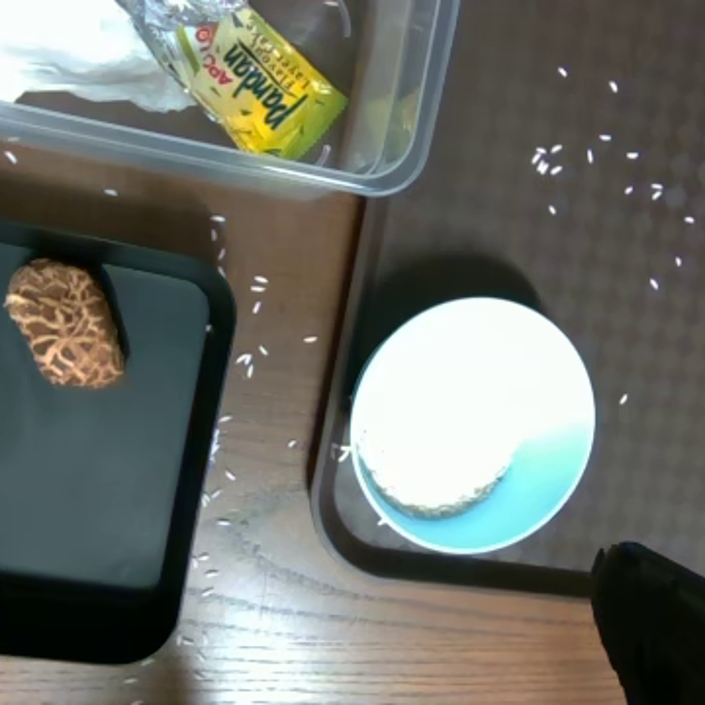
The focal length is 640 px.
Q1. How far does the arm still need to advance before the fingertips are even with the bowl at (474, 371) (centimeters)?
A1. About 21.5 centimeters.

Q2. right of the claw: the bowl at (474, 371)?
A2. Yes.

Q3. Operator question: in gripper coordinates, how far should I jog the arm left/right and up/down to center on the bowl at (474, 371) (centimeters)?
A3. Right: 9.1 centimeters and down: 7.8 centimeters.

